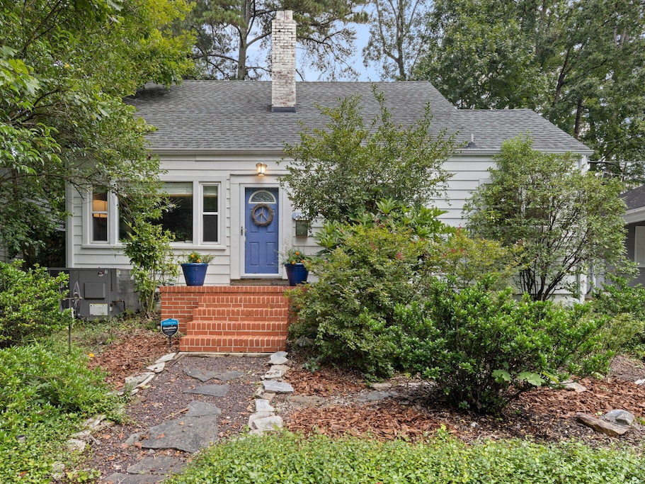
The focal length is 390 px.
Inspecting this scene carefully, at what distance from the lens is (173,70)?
9.61m

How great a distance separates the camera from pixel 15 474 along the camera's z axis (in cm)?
213

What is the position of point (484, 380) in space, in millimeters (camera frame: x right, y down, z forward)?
(1311, 1118, 3198)

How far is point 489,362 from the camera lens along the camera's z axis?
3.12 m

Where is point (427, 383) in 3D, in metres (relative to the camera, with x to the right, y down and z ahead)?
(1.04, 1.41, 3.90)

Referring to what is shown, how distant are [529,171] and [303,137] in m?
4.01

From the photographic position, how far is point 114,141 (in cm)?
569

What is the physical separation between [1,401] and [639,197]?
1482 cm

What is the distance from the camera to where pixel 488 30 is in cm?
1421

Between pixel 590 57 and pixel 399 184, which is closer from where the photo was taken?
pixel 399 184

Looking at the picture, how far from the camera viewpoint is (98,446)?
2.63m

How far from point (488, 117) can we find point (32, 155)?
9.18 meters

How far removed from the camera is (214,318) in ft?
17.9

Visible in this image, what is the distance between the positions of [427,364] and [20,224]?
6.76 metres

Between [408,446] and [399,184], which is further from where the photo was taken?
[399,184]

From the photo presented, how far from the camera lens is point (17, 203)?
6.27m

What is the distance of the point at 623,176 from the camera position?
49.7ft

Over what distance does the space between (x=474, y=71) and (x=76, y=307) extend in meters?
14.4

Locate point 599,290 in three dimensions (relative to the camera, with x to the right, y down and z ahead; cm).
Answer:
(447, 79, 643)

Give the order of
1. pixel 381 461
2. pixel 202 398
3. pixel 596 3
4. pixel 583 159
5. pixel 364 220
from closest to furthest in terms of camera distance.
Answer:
pixel 381 461, pixel 202 398, pixel 364 220, pixel 583 159, pixel 596 3

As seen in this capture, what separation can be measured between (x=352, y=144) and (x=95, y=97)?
3.51m

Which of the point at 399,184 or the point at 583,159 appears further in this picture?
the point at 583,159

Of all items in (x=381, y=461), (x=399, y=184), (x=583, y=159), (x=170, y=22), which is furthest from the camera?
(x=170, y=22)
